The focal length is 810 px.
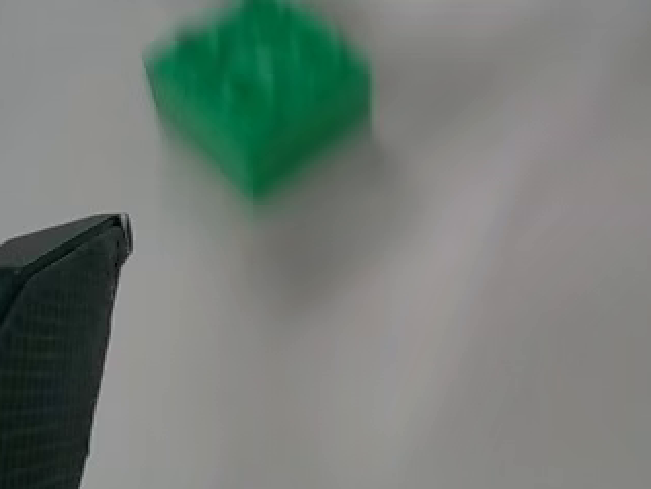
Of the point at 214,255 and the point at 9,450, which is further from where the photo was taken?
the point at 214,255

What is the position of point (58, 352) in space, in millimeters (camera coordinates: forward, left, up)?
(81, 26, -10)

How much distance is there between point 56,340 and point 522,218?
0.333 feet

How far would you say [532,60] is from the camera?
0.177 meters

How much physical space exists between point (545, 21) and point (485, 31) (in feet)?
0.048

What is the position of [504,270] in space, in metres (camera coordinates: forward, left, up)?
(0.152, -0.034, -0.005)

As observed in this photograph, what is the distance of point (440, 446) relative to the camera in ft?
0.445

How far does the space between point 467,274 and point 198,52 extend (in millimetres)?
68

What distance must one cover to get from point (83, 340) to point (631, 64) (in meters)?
0.137

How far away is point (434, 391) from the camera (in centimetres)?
14.1

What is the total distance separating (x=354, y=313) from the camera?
0.149m

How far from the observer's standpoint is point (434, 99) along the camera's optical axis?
0.567ft

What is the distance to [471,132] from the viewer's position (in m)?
0.168

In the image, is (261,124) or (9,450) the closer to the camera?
(9,450)

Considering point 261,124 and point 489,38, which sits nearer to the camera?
point 261,124

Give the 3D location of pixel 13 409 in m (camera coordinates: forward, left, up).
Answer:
(0.071, 0.026, -0.014)

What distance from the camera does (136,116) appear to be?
0.171 metres

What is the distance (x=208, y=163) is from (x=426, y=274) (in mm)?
49

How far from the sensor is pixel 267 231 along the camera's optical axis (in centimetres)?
15.7

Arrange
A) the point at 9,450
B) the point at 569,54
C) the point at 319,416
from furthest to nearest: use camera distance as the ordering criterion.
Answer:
the point at 569,54 > the point at 319,416 > the point at 9,450

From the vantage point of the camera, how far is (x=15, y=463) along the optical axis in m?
0.072

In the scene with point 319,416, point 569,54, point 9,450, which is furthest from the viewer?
point 569,54

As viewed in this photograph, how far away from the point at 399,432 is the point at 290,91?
6.5 centimetres
